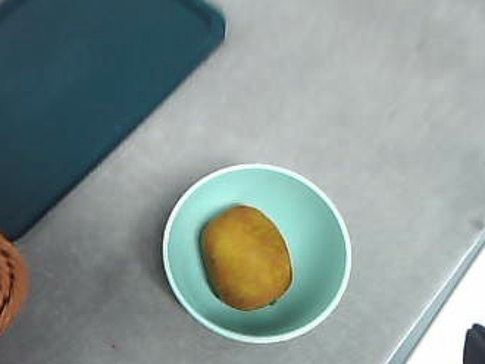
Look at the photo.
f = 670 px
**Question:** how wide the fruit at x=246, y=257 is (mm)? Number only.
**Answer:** 55

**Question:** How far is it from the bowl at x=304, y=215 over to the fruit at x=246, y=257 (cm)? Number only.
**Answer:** 5.5

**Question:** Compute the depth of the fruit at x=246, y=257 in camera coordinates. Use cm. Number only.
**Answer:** 43.8

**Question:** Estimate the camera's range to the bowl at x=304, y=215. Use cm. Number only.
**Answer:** 46.2

